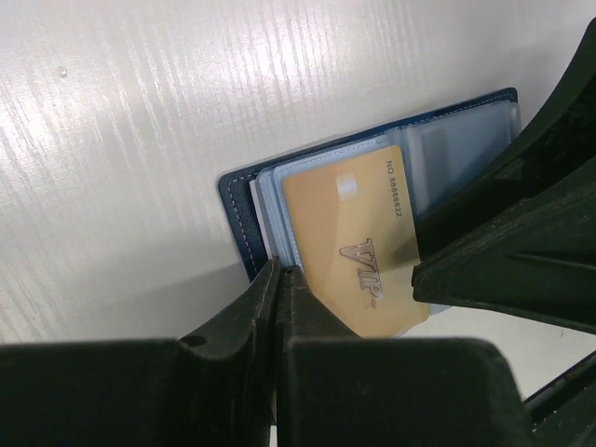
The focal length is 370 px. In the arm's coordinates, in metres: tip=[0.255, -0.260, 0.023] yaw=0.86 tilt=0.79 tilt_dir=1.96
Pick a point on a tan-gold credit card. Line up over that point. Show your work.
Tan-gold credit card: at (350, 209)
Where the gripper would land: (276, 267)
Gap right in the image ≈ 0.027 m
Gap up in the image ≈ 0.026 m
Image right, in the arm's axes = (cos(yaw), sin(yaw)) = (cos(0.86), sin(0.86)) = (0.652, 0.758)
Image up, in the arm's axes = (-sin(yaw), cos(yaw)) = (-0.758, 0.652)
Move = gap right × image right + gap up × image up = 0.027 × (0.652, 0.758) + 0.026 × (-0.758, 0.652) = (-0.002, 0.037) m
Goal = tip + move = (0.255, -0.260) + (-0.002, 0.037) = (0.253, -0.223) m
Length of the move = √((-0.002)² + 0.037²) = 0.037 m
Lined up already (within 0.02 m)? 0.037 ≥ 0.02, so no
